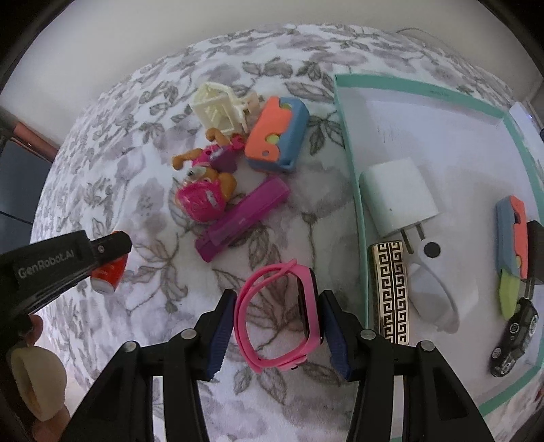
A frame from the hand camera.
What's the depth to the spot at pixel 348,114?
0.153 m.
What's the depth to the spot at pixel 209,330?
0.082 m.
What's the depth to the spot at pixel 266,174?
0.160 m.
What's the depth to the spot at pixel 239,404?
0.125 m.
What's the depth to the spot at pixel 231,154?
0.150 m.
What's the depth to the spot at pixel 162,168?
0.189 m.
